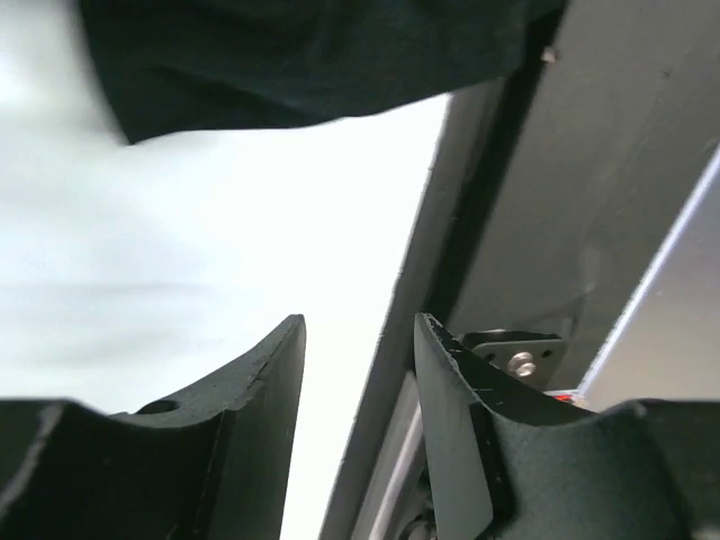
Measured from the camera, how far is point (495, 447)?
63 mm

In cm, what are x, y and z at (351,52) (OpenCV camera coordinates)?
(-0.4, -7.0, 13.8)

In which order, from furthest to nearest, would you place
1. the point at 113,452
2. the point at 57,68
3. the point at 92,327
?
the point at 92,327 → the point at 57,68 → the point at 113,452

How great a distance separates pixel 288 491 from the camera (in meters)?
0.25

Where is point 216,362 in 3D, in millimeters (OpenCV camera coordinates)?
(-65, 39, 194)

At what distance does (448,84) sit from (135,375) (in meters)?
0.17

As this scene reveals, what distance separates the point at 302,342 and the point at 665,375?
313 mm

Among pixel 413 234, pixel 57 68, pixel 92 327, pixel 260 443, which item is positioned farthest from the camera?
pixel 413 234

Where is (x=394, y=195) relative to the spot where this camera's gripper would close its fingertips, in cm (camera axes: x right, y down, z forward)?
(1.4, -5.0, 3.2)

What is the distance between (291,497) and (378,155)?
0.20 metres

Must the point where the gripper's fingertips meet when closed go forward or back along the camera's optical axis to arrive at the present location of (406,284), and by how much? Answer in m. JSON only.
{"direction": "forward", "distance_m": 0.059}

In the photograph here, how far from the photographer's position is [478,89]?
0.17m

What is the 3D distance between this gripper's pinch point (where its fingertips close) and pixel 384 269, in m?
0.05

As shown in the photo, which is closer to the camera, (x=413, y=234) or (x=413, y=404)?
(x=413, y=234)

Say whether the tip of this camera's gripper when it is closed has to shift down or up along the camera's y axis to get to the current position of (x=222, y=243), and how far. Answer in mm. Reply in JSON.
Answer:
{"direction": "up", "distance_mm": 29}

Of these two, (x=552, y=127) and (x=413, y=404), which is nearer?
(x=552, y=127)

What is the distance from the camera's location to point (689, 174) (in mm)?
225

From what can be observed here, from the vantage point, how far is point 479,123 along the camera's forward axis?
178mm

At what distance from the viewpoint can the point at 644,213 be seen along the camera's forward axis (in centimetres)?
22.9

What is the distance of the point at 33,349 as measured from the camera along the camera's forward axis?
0.535ft

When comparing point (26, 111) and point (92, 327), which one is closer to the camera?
point (26, 111)

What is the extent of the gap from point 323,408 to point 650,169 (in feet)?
0.67

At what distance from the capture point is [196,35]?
0.407 feet

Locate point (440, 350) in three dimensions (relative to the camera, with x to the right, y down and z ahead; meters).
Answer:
(0.019, 0.019, 0.108)

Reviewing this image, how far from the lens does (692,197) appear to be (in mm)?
236

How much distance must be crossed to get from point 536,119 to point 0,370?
232 mm

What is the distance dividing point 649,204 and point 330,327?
177 millimetres
